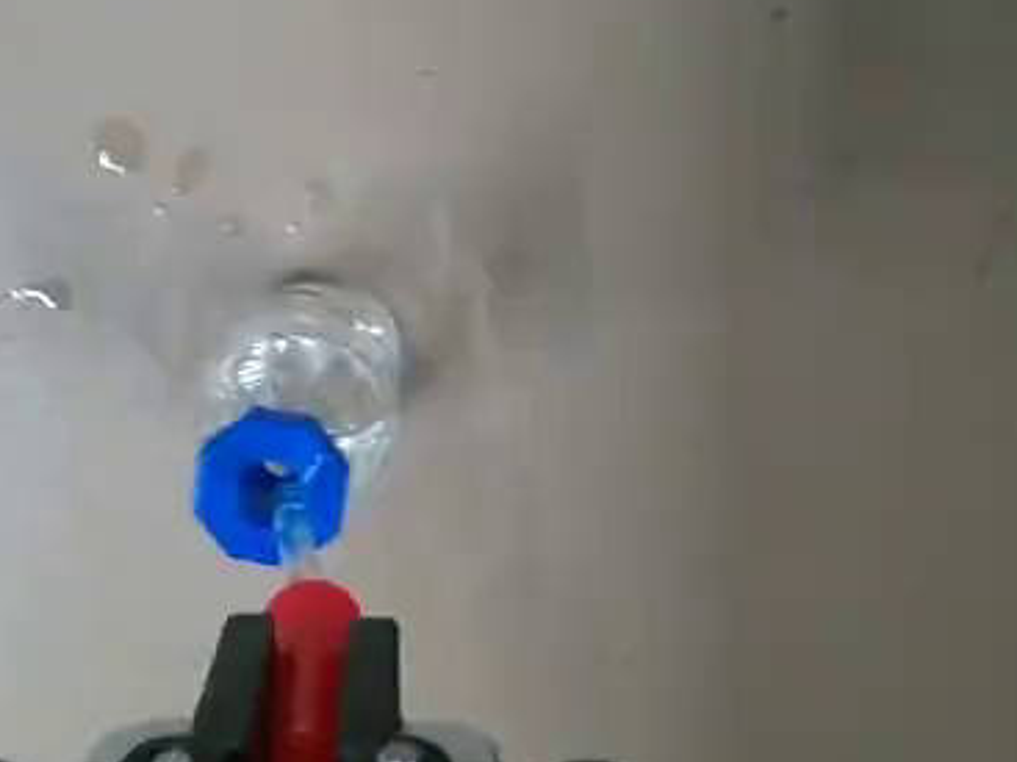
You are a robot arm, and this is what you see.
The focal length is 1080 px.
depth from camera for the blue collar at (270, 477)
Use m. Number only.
0.243
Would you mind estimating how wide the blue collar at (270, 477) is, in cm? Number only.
3.4
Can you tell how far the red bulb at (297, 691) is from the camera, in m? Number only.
0.139
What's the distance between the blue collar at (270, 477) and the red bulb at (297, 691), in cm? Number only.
10.6
